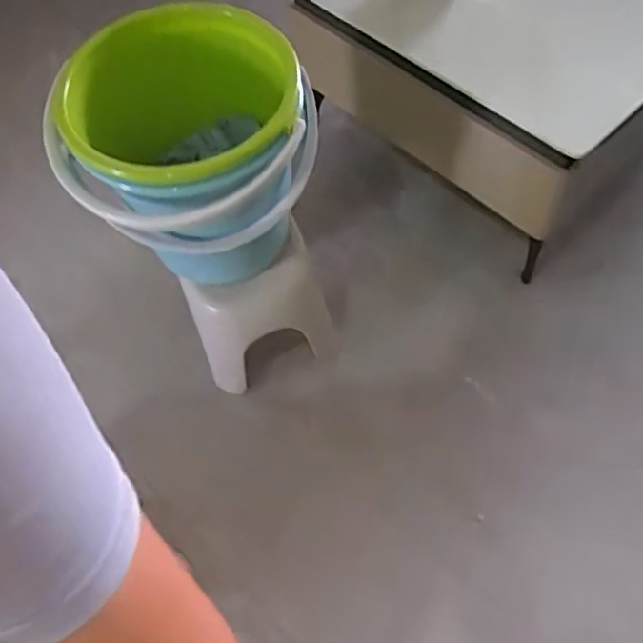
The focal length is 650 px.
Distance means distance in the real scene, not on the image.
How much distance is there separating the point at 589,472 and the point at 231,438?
667 millimetres

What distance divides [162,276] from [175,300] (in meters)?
0.049

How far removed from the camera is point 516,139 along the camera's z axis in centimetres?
108.5

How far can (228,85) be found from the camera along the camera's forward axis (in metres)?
1.011

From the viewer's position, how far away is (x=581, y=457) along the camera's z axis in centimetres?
118.9

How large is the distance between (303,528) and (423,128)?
2.619 feet

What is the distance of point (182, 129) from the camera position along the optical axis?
1.093 m

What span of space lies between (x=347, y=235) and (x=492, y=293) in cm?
35.8

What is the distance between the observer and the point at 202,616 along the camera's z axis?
28.4 centimetres

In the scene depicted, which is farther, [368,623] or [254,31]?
[368,623]

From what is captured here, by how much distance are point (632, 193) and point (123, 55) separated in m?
0.948

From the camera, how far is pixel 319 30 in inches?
53.09

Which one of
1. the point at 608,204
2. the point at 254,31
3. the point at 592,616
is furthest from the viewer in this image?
the point at 608,204

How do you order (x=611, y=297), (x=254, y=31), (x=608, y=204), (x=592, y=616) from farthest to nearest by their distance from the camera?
1. (x=611, y=297)
2. (x=608, y=204)
3. (x=592, y=616)
4. (x=254, y=31)

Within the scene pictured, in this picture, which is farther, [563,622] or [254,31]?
[563,622]

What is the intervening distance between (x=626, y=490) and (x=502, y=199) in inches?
22.77

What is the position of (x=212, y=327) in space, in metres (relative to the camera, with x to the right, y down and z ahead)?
(-0.194, 0.010, 1.169)

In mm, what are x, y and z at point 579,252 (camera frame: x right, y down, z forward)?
(515, -137, 1297)

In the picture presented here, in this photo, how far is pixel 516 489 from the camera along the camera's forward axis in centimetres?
118.6

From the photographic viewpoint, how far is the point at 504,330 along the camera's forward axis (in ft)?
4.924

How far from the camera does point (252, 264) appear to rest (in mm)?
1079

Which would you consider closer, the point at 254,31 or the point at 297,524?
the point at 254,31

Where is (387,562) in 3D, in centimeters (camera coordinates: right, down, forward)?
(11.9, 43.6, 117.5)
